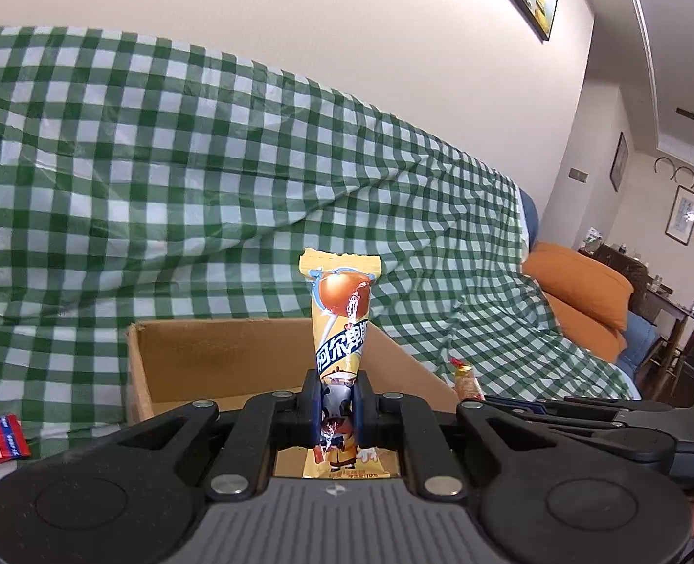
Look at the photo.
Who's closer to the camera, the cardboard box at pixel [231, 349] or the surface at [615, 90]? the cardboard box at pixel [231, 349]
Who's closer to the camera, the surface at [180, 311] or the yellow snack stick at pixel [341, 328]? the yellow snack stick at pixel [341, 328]
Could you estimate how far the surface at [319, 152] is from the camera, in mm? 662 mm
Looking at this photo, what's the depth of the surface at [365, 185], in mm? 739 mm
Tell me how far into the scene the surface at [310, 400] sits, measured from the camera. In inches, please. 4.2 in
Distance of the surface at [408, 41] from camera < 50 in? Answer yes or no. yes
